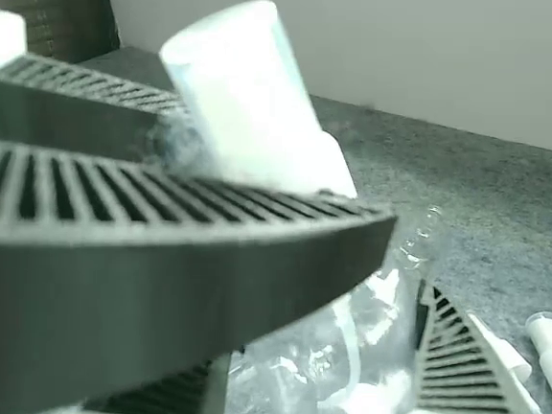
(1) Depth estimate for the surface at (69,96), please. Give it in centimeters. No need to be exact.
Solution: 8 centimetres
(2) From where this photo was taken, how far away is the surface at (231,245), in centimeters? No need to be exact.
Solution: 5 centimetres
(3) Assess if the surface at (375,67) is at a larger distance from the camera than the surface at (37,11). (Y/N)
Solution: N
